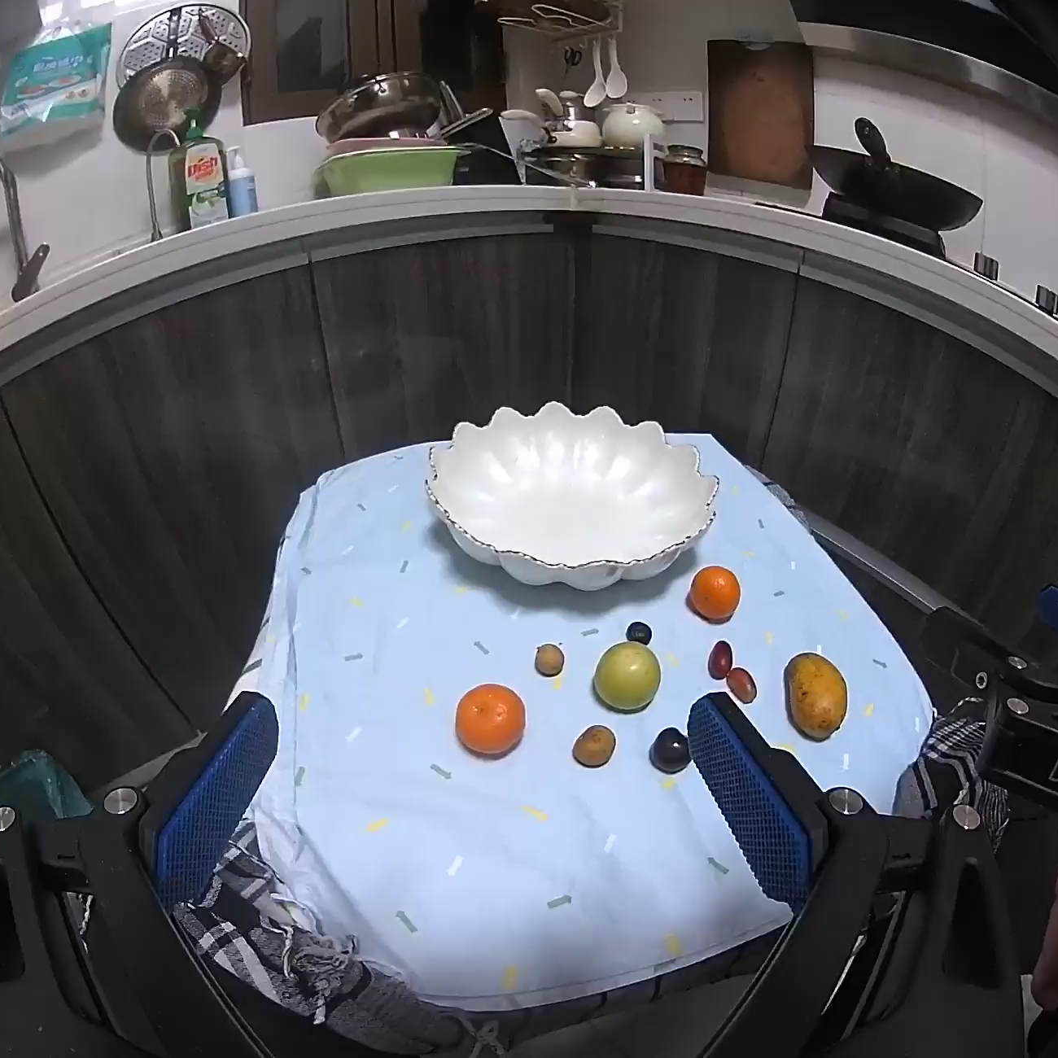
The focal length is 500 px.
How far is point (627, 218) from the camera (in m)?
0.59
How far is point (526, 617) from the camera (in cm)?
41.5
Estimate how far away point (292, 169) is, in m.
0.77
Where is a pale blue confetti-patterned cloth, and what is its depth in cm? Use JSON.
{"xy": [445, 876], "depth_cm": 25.1}
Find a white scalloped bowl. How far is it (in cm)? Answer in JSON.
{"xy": [590, 501], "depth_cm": 53.1}
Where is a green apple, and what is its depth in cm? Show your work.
Pixel: (626, 681)
Endpoints: (612, 707), (643, 644)
Span in the image = sqrt((643 - 612)**2 + (707 - 644)**2) = 70 px
True span ~ 4.8 cm
Depth = focal length * true span / span in the image = 500 * 4.8 / 70 = 34.3 cm
